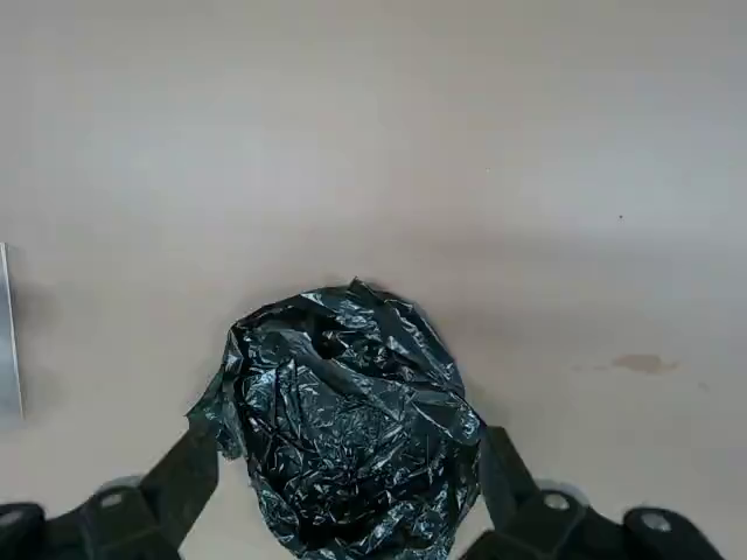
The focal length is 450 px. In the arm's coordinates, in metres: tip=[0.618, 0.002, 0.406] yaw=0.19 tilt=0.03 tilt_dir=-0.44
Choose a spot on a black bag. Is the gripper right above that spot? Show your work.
Black bag: pixel (349, 420)
Going straight down, the gripper lands at: (366, 284)
Gap right in the image ≈ -0.023 m
Gap up in the image ≈ -0.183 m
Image right, in the arm's axes = (cos(yaw), sin(yaw)) = (cos(0.19), sin(0.19)) = (0.982, 0.189)
Image up, in the arm's axes = (-sin(yaw), cos(yaw)) = (-0.189, 0.982)
Move = gap right · image right + gap up · image up = -0.023 · (0.982, 0.189) + (-0.183) · (-0.189, 0.982) = (0.012, -0.184) m
New position = tip + move = (0.618, 0.002) + (0.012, -0.184) = (0.630, -0.182) m
Distance to move = √(0.012² + (-0.184)²) = 0.184 m
Lined up (within 0.02 m)? 0.184 ≥ 0.02, so no
